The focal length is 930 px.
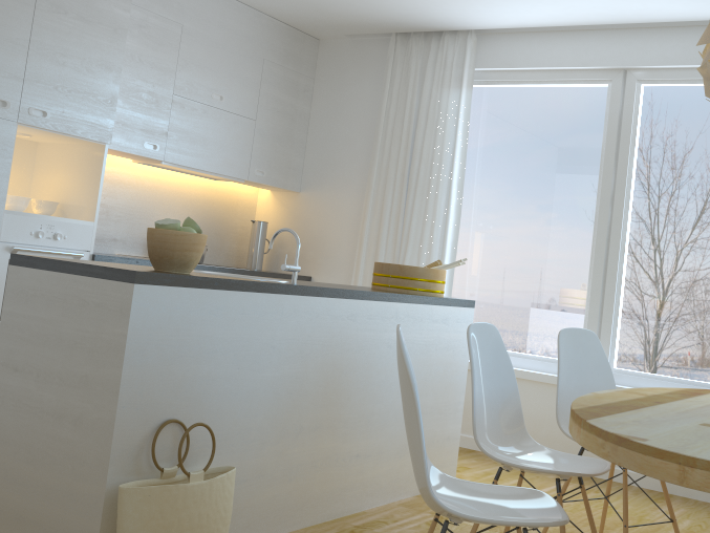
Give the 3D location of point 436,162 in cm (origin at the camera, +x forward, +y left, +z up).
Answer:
(613, -54, 69)

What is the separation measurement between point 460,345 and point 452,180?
1.61 m

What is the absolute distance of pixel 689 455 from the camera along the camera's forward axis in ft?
6.51

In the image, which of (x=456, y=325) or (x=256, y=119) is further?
(x=256, y=119)

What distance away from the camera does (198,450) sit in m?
3.19

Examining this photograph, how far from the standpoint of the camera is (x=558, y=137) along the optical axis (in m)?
5.86

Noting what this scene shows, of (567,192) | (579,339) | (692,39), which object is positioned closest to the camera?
(579,339)

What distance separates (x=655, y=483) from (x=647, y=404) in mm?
2662

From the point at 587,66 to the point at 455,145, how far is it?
986 millimetres

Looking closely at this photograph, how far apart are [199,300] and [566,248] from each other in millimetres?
3254

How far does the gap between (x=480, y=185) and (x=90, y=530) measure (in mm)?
3878

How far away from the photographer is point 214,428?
10.6ft

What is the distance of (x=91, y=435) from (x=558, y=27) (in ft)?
13.5

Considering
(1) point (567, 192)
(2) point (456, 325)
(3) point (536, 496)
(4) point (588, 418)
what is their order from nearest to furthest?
(4) point (588, 418), (3) point (536, 496), (2) point (456, 325), (1) point (567, 192)

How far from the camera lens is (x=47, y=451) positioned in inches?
119

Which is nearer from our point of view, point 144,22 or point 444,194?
point 144,22

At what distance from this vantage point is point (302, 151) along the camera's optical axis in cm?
680

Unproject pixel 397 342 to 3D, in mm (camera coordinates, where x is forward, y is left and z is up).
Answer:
(2408, -111, -194)

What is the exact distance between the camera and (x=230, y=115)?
6.11m

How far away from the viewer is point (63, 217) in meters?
5.17

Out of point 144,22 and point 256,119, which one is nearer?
point 144,22

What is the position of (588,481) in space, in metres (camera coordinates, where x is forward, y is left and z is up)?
(5.37, -1.34, -1.22)

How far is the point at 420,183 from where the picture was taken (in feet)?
20.2
